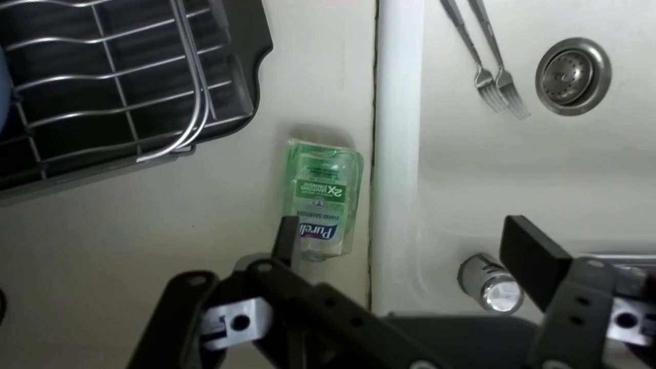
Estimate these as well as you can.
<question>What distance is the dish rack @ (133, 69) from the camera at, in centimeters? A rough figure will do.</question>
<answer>32 cm.</answer>
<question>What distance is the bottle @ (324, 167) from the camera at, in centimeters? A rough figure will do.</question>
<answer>35 cm.</answer>
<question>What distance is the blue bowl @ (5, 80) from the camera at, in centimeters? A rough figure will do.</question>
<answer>30 cm.</answer>
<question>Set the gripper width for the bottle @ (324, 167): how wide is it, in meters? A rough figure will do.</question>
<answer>0.07 m.</answer>
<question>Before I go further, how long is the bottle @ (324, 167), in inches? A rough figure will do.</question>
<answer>4 in.</answer>
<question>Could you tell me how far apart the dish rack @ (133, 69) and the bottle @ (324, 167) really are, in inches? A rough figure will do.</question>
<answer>7 in.</answer>
